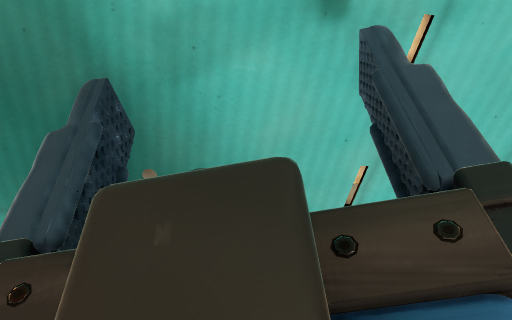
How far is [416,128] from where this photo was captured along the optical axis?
3.97 inches

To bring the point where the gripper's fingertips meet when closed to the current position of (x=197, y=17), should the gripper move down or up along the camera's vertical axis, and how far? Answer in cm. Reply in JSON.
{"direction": "up", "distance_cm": 3.0}

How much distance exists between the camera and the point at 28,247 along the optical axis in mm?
95

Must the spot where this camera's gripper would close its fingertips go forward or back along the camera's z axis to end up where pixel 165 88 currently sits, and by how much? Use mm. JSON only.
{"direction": "forward", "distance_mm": 30}

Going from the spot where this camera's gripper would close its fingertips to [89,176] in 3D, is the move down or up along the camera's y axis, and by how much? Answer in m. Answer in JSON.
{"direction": "down", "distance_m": 0.035}

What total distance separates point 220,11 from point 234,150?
74 millimetres

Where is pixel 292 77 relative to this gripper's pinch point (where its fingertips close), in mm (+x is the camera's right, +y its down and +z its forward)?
(24, -9, 30)

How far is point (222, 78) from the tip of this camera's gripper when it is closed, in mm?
31

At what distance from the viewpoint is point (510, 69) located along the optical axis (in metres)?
0.189

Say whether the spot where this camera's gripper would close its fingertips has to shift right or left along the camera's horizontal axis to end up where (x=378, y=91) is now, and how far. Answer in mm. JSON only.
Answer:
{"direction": "right", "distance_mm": 44}

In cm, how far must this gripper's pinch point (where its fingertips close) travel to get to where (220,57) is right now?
2.8

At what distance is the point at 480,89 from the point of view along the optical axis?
19.5cm

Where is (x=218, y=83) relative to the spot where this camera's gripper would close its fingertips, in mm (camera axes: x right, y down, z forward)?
(-10, -6, 30)

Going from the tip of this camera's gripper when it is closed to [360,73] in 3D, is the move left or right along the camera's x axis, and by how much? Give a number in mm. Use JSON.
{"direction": "right", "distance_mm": 47}

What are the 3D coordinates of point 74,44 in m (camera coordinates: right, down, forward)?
(-0.078, -0.050, 0.169)

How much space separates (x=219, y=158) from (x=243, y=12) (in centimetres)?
8.0

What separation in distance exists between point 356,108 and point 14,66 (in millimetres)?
160

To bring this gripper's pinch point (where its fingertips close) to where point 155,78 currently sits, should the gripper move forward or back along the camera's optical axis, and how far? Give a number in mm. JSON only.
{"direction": "forward", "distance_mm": 26}

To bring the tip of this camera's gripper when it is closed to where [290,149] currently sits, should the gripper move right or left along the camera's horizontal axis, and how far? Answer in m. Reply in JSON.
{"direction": "right", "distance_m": 0.026}

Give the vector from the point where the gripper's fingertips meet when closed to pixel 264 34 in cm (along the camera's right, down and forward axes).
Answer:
(1.1, -2.5, 1.6)
